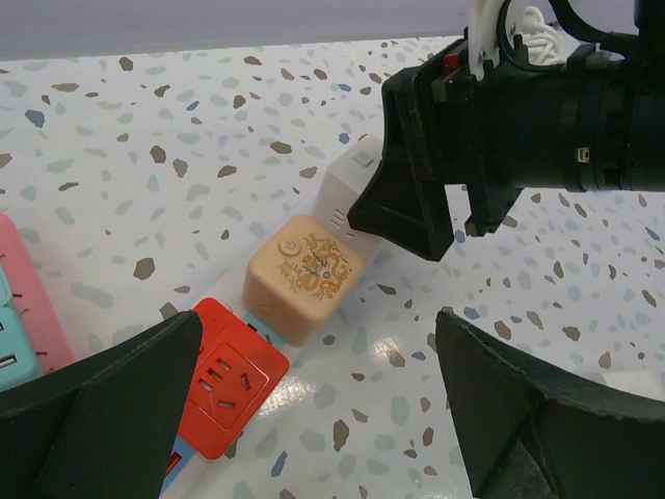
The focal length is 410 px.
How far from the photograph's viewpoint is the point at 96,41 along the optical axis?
1.316ft

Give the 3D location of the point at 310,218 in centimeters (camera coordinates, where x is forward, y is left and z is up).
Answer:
(25.8, 1.8, 2.2)

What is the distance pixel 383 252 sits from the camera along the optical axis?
371 millimetres

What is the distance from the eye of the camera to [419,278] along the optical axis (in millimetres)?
368

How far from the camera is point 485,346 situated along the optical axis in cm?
10.5

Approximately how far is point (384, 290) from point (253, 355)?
0.552 feet

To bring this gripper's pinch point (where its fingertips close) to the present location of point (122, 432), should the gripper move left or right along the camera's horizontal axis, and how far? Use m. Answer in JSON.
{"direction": "left", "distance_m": 0.042}

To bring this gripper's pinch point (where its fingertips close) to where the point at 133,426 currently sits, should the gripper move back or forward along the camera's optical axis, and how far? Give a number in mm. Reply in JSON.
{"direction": "back", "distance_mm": 51}

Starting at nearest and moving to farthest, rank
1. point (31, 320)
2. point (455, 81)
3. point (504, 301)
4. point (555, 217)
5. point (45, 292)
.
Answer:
point (455, 81), point (31, 320), point (45, 292), point (504, 301), point (555, 217)

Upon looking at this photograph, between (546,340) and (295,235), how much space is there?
0.267 metres

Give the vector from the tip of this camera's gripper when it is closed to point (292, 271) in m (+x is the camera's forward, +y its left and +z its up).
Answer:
(0.088, 0.019, 0.013)

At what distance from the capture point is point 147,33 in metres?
0.422

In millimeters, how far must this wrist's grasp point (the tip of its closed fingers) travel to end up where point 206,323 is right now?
85

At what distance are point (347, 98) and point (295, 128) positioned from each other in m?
0.085

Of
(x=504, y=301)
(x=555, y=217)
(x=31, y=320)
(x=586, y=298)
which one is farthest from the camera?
(x=555, y=217)

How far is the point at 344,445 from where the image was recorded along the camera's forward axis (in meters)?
0.282

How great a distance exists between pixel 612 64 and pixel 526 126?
0.038 metres

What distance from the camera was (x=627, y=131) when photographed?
0.159m

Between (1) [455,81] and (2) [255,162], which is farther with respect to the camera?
(2) [255,162]

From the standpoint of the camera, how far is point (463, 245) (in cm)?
40.0

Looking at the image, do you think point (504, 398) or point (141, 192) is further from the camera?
point (141, 192)

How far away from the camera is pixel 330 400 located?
0.295 m

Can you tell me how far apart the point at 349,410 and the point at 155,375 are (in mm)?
211

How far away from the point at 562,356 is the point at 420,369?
14.7 cm

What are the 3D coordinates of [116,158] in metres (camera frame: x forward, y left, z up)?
(0.343, 0.190, 0.081)

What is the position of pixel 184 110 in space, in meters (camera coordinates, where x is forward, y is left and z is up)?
(0.388, 0.149, 0.137)

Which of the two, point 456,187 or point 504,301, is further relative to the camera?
point 456,187
